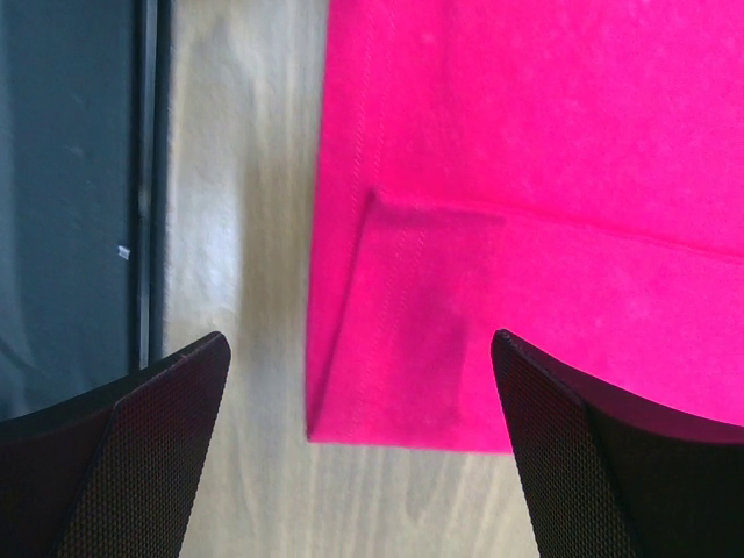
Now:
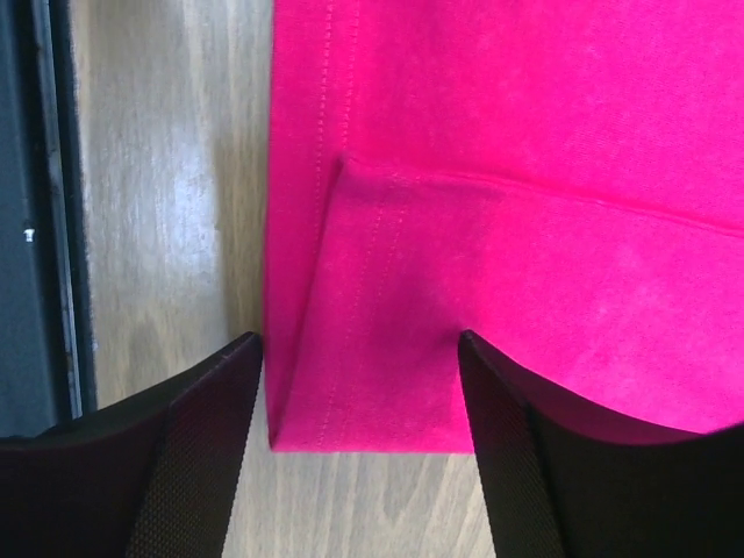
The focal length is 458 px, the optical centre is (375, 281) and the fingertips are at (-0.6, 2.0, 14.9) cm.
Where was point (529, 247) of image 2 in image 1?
[530, 265]
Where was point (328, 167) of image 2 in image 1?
[362, 197]
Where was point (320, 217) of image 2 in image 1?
[355, 238]
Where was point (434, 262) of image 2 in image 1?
[449, 276]
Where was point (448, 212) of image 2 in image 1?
[460, 234]
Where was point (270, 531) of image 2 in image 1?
[302, 525]
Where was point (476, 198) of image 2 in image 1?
[483, 223]
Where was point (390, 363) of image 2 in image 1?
[412, 365]
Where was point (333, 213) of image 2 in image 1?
[366, 234]
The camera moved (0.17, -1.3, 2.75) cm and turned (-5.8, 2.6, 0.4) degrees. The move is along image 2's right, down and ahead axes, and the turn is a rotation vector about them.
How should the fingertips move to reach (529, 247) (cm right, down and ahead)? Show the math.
In image 1: (530, 265)
Lens distortion: small
Corrected for the turn = (530, 265) rotated by (5.8, -2.6, -0.4) degrees = (508, 218)
Shift in y = 218 − 247 = -29 px
Pixels from centre = 218 − 281 = -63 px
Depth = (focal length × move down − pixels from centre × move ahead) ÷ shift = (458 × (-1.3) − (-63) × 2.75) ÷ (-29) = (-595.4 − (-173.25)) ÷ (-29) = -422.15 ÷ (-29) = 14.6 cm
Right of the camera = (x − centre x) × depth ÷ focal length = (529 − 375) × 14.6 ÷ 458 = 4.9 cm
Down from the camera = (y − centre y) × depth ÷ focal length = (247 − 281) × 14.6 ÷ 458 = -1.1 cm
From the fingertips = (right, down, depth) − fingertips = (4.9, -1.1, 14.6) − (-0.6, 2.0, 14.9) = (5.5, -3.1, -0.3) cm
Between the fingers? no
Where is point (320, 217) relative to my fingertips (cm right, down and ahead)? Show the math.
In image 1: (355, 238)
Lens distortion: small
Corrected for the turn = (355, 238) rotated by (5.8, -2.6, -0.4) degrees = (333, 191)
Shift in y = 191 − 217 = -26 px
Pixels from centre = 191 − 281 = -90 px
Depth = (focal length × move down − pixels from centre × move ahead) ÷ shift = (458 × (-1.3) − (-90) × 2.75) ÷ (-26) = (-595.4 − (-247.5)) ÷ (-26) = -347.9 ÷ (-26) = 13.4 cm
Right of the camera = (x − centre x) × depth ÷ focal length = (320 − 375) × 13.4 ÷ 458 = -1.6 cm
Down from the camera = (y − centre y) × depth ÷ focal length = (217 − 281) × 13.4 ÷ 458 = -1.9 cm
From the fingertips = (right, down, depth) − fingertips = (-1.6, -1.9, 13.4) − (-0.6, 2.0, 14.9) = (-1.0, -3.9, -1.5) cm
Between the fingers? no
